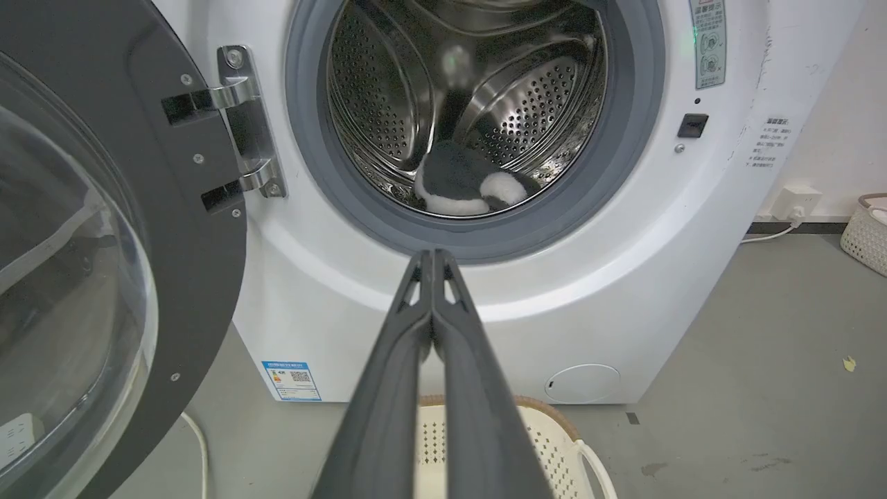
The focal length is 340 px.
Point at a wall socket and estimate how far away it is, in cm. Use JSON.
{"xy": [802, 196], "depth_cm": 87.7}
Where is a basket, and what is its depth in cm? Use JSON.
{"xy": [562, 449], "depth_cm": 41.0}
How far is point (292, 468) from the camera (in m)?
0.51
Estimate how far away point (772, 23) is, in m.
0.24
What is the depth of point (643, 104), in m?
0.29
